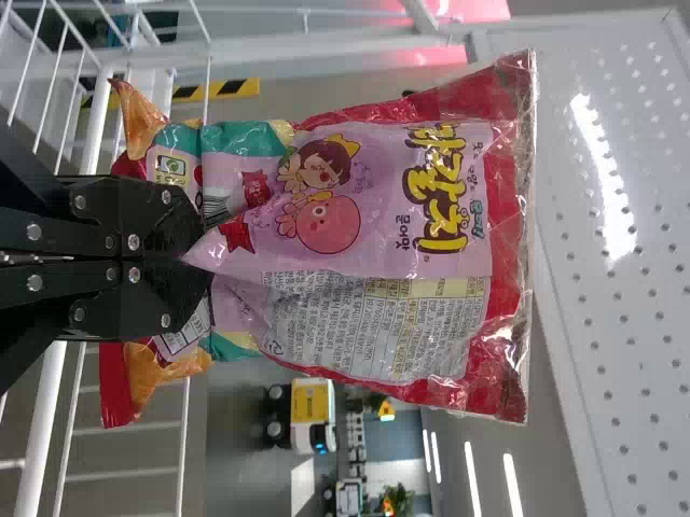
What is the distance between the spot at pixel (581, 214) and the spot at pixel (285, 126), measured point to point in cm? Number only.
23.7
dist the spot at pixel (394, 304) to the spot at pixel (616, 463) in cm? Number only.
20.0
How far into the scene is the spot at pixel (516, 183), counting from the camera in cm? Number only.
18.7
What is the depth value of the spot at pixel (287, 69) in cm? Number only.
168.7
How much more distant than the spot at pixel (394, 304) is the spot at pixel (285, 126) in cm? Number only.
3.4
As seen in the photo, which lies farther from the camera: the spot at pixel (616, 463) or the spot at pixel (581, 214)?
spot at pixel (581, 214)
